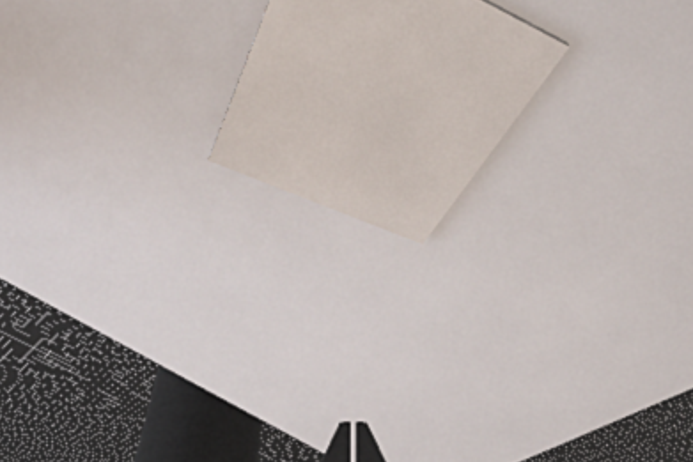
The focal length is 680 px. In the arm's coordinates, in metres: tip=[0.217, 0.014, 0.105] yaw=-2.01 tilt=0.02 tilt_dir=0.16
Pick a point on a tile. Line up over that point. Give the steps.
Tile: at (376, 82)
Where the gripper would land: (355, 127)
Offset right in the picture ≈ 0.006 m
Offset up in the picture ≈ 0.015 m
Picture right, in the arm's axes = (cos(yaw), sin(yaw)) = (cos(-2.01), sin(-2.01)) = (-0.425, -0.905)
Picture up, in the arm's axes = (-sin(yaw), cos(yaw)) = (0.905, -0.425)
Move = offset right × picture right + offset up × picture up = 0.006 × (-0.425, -0.905) + 0.015 × (0.905, -0.425) = (0.011, -0.012) m
Target = tip + move = (0.217, 0.014) + (0.011, -0.012) = (0.228, 0.002) m
Length of the move = √(0.011² + (-0.012)²) = 0.016 m
Lined up before moving (within 0.02 m)? 0.016 < 0.02, so yes
